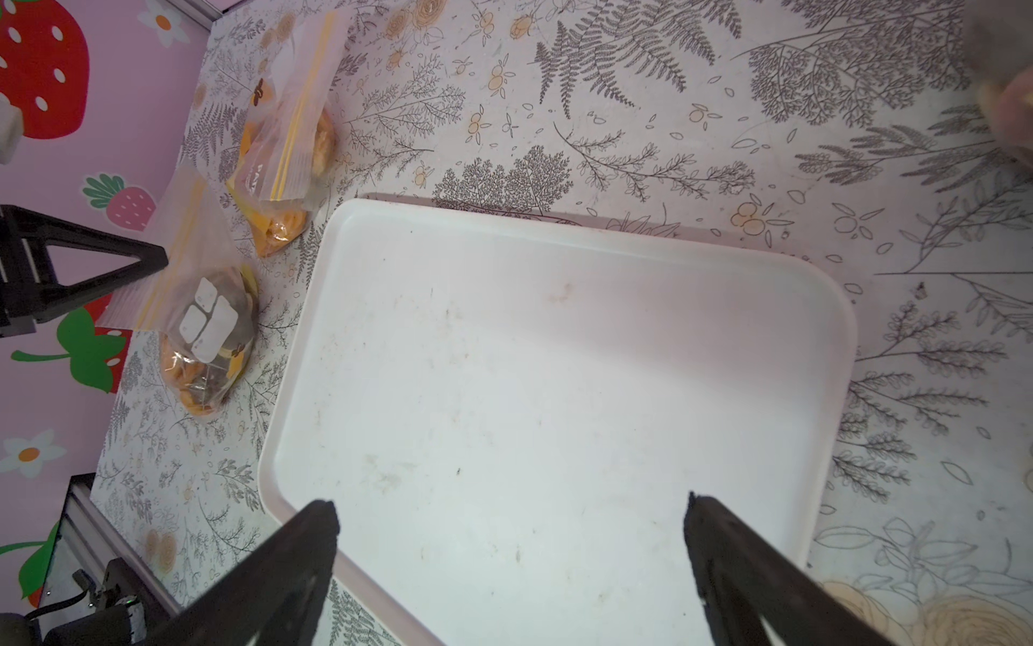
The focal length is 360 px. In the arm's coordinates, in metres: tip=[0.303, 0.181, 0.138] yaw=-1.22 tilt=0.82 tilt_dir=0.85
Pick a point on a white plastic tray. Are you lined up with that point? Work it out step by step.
White plastic tray: pixel (558, 335)
Spot straight below the gripper: (612, 463)
Offset right in the picture ~ -0.029 m
Offset up in the picture ~ 0.069 m
Picture right, in the arm's axes = (cos(yaw), sin(yaw)) = (cos(-1.22), sin(-1.22)) = (0.344, -0.939)
Picture up, in the arm's axes = (-sin(yaw), cos(yaw)) = (0.939, 0.344)
Move = offset right * picture right + offset up * picture up = -0.029 * (0.344, -0.939) + 0.069 * (0.939, 0.344) = (0.055, 0.051) m
Target = tip + move = (0.303, 0.181) + (0.055, 0.051) = (0.358, 0.232) m
Distance to move = sqrt(0.055**2 + 0.051**2) = 0.075 m
Lined up (within 0.02 m)? 0.075 >= 0.02, so no
